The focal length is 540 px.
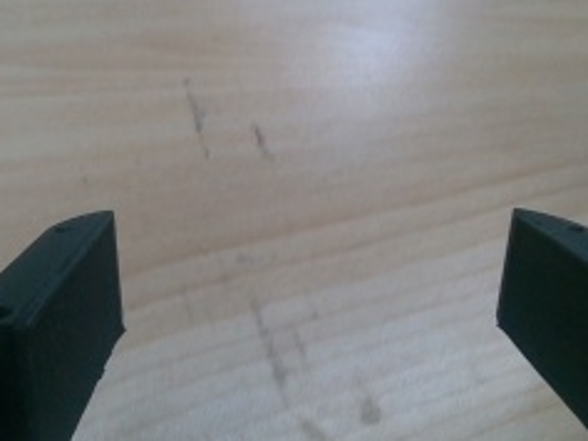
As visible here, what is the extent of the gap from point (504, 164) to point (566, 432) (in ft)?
0.318

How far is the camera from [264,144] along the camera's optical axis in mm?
198

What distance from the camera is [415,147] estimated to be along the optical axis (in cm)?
20.9

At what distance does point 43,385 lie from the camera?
63 millimetres

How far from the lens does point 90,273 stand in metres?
0.077

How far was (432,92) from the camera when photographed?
0.230 m

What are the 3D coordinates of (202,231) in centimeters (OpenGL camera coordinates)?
(-3.0, -0.4, -17.3)

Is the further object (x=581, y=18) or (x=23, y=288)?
(x=581, y=18)

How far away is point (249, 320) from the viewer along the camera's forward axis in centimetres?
16.1

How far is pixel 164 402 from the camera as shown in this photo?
14.4 cm

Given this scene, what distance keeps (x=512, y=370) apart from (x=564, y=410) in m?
0.017

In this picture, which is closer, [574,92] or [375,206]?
[375,206]

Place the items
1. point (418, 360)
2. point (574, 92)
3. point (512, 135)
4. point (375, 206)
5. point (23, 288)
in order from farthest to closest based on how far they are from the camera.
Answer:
point (574, 92) → point (512, 135) → point (375, 206) → point (418, 360) → point (23, 288)

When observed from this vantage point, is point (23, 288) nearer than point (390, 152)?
Yes

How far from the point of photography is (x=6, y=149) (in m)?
0.178

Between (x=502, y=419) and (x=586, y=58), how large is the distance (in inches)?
7.40

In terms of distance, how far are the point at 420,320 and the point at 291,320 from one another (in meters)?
0.041

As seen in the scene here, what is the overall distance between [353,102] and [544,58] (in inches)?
4.08

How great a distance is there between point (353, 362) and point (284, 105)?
104 millimetres

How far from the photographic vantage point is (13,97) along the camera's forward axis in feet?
0.632

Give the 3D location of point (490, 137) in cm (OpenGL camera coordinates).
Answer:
(7.7, 3.3, -21.8)

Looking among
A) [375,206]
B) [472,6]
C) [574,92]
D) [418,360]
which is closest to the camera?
[418,360]

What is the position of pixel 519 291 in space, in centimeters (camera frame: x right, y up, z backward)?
(4.0, -1.3, -9.9)
